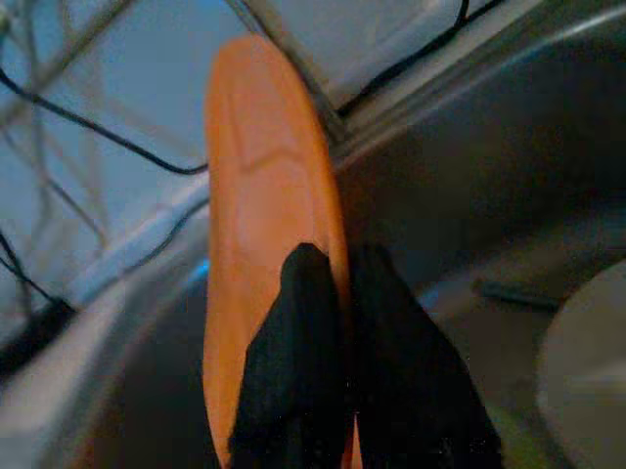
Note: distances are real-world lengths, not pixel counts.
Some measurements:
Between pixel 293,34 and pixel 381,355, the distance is 36 cm.
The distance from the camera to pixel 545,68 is 26 cm.
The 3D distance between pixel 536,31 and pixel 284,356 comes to 31 cm.
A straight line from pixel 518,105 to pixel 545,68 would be 3 cm long.
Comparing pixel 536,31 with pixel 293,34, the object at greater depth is pixel 293,34.
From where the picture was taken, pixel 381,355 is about 6 cm away.
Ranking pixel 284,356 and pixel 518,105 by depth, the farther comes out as pixel 518,105.
